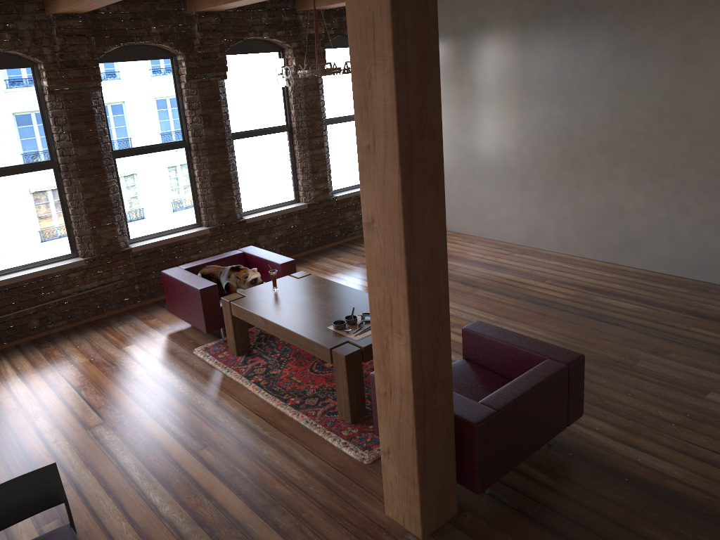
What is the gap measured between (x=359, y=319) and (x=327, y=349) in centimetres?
51

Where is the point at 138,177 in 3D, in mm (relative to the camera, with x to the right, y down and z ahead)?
(-2492, -718, 7020)

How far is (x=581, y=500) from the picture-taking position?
139 inches

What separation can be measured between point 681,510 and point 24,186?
20.4 ft

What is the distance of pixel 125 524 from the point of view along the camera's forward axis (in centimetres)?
363

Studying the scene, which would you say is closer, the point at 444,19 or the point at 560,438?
the point at 560,438

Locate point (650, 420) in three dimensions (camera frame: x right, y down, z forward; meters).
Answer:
(1.96, 1.21, 4.21)

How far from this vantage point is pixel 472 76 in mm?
8111

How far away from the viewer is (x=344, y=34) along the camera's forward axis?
8.33 m

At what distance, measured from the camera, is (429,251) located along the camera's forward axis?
2.98 meters

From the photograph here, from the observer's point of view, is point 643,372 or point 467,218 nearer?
point 643,372

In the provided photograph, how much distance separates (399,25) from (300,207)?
19.0 ft

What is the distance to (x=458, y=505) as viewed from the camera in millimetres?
3568

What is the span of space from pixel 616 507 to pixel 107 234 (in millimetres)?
5506

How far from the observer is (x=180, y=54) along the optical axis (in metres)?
6.98

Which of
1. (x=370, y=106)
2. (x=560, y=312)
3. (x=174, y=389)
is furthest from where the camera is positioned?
(x=560, y=312)

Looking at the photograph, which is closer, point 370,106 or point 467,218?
point 370,106

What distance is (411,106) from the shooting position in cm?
275

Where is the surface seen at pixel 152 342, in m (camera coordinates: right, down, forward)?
(-2.03, 0.99, 6.08)

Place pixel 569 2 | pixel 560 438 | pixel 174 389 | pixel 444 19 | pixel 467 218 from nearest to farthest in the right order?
pixel 560 438 < pixel 174 389 < pixel 569 2 < pixel 444 19 < pixel 467 218

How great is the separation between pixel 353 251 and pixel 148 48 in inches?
141

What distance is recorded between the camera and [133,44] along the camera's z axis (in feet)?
22.0

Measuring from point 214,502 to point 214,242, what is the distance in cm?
424
